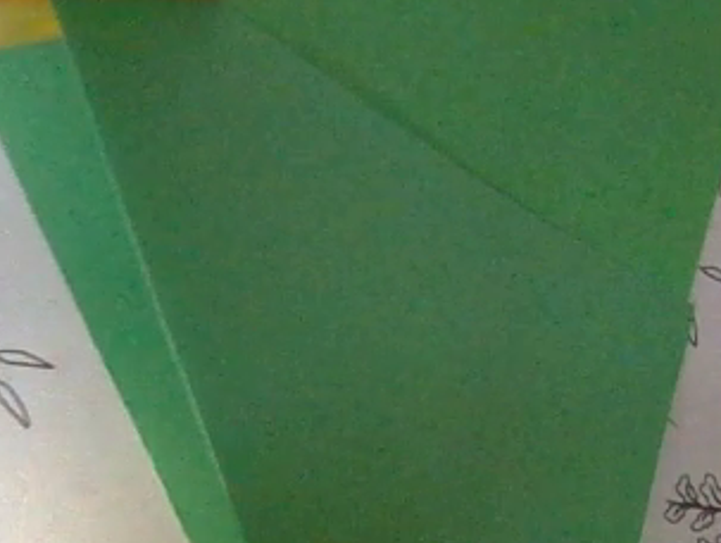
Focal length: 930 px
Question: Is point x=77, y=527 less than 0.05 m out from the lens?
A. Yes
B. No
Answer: B. No

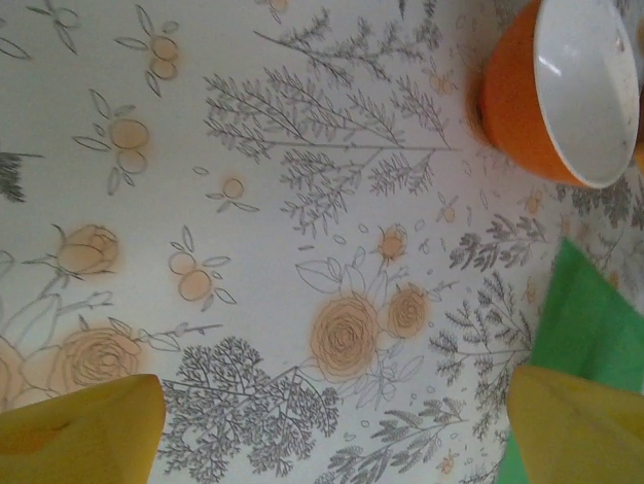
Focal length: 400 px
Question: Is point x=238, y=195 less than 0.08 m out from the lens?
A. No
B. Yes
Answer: A. No

